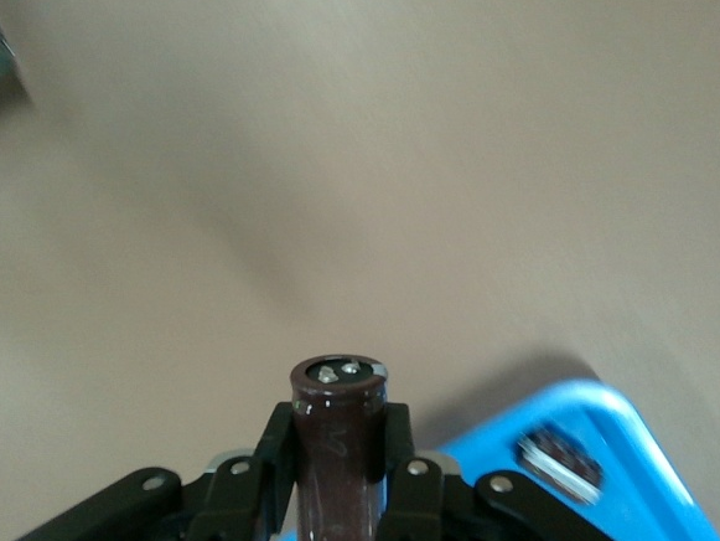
Estimate how far from the lens the spot at pixel <506, 493> is. (in m) Use a full sentence.
The spot at pixel <506, 493> appears at a camera distance of 0.106 m.
From where this photo was taken, how far away is the spot at pixel <417, 144> in m? Use a full sentence.
The camera is separated from the spot at pixel <417, 144> by 0.302 m.
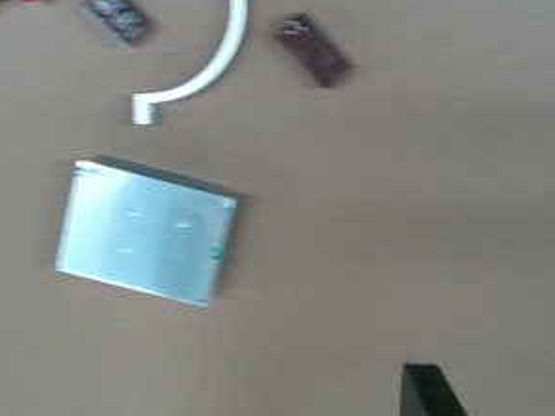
Estimate how far from the lens the spot at pixel <197, 281> is. (in m) Use a full sentence.
The spot at pixel <197, 281> appears at a camera distance of 0.627 m.
From where this photo was taken, how far away is the spot at pixel <393, 67> in m? Use a full sentence.
The camera is separated from the spot at pixel <393, 67> by 0.621 m.
